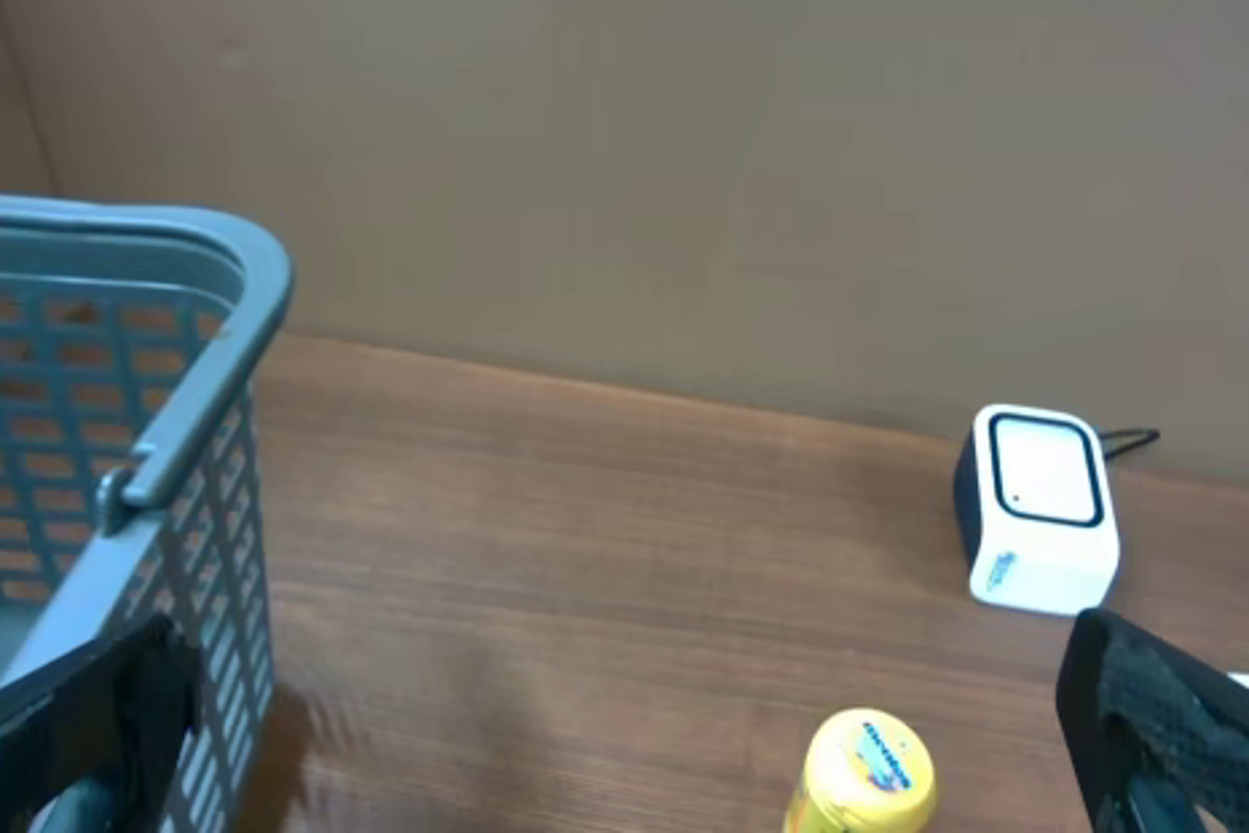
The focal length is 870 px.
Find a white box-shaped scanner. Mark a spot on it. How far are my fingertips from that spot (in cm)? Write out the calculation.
Where the fingertips would meet: pixel (619, 660), depth ≈ 9.5 cm
White box-shaped scanner: pixel (1035, 512), depth ≈ 57.3 cm
Forward = object depth - fingertip depth = 57.3 - 9.5 = 47.8 cm
Right of the fingertips ≈ 27.1 cm
Down from the fingertips ≈ 7.2 cm
Distance = √(forward² + right² + down²) = √(47.8² + 27.1² + 7.2²) = 55.4 cm
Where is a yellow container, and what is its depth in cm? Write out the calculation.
Location: (869, 780)
Opposite edges: (805, 771), (934, 771)
Size in pixels = 934 - 805 = 129 px
Real size ≈ 5.7 cm
Depth = focal length × real size / size in pixels = 870 × 5.7 / 129 = 38.4 cm
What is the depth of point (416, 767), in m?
0.469
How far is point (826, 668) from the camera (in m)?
0.541
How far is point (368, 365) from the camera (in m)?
0.758
